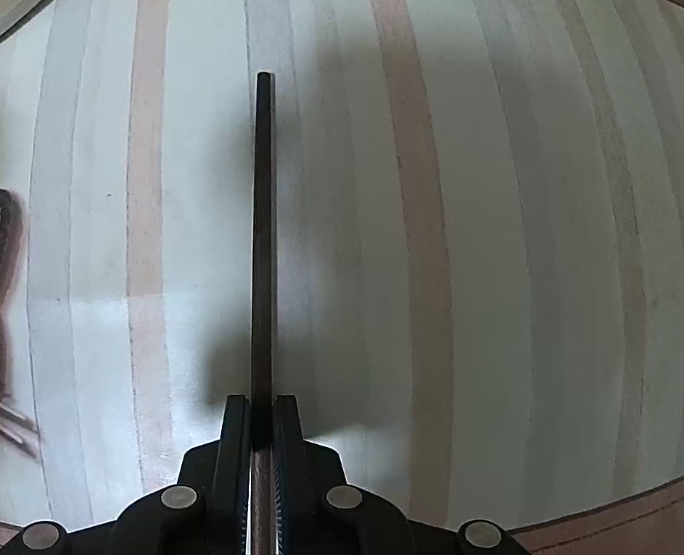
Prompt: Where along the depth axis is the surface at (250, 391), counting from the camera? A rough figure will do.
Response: about 0.13 m

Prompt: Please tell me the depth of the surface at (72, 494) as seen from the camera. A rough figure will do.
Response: about 0.12 m

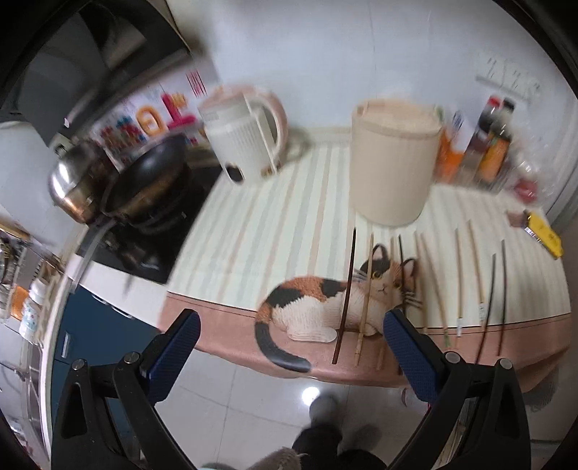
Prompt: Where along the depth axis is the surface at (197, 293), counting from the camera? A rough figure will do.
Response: about 0.37 m

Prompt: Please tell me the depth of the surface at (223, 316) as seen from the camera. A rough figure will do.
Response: about 0.34 m

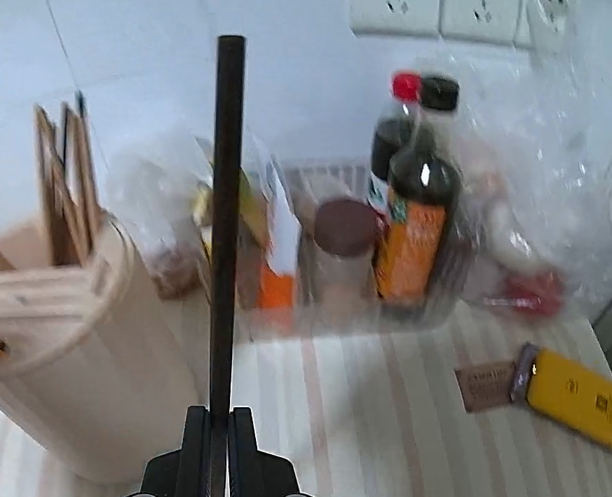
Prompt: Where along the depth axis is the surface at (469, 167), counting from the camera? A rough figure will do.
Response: about 0.40 m

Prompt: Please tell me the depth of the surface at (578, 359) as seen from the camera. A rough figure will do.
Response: about 0.41 m

